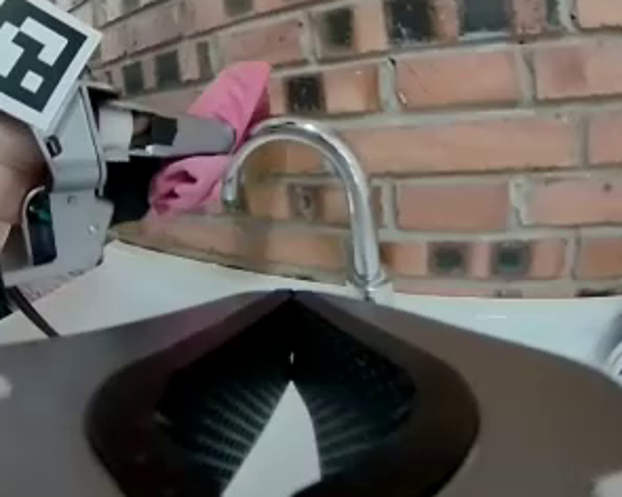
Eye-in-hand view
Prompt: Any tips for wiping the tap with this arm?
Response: Light pressure, follow the curve, don't twist the spout.

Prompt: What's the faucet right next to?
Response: It's next to the pink cloth, with the brick wall behind it.

Prompt: Find the depth of the arched faucet located at (361, 215). Use mm.
Response: 263 millimetres.

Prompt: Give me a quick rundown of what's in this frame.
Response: A gripper at the left is holding a pink cloth up against a curved chrome faucet. The faucet stands on a white surface in front of a brick wall. Dark gripper fingers fill the bottom of the view, and there's a black and white marker at the top left.

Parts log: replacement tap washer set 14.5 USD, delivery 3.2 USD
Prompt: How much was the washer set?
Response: The washer set was 14.5 USD.

